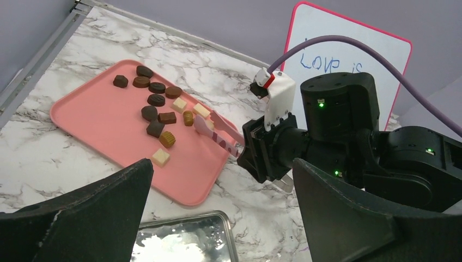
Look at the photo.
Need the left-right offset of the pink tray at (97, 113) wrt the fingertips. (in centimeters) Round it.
left 24
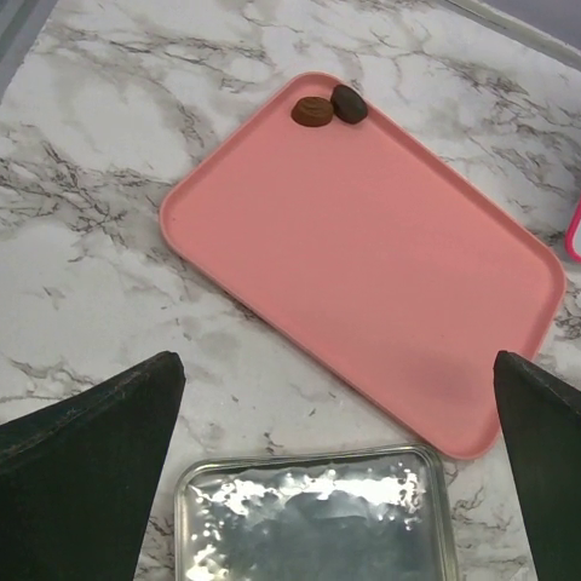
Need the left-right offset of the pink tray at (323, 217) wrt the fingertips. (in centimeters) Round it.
left 2
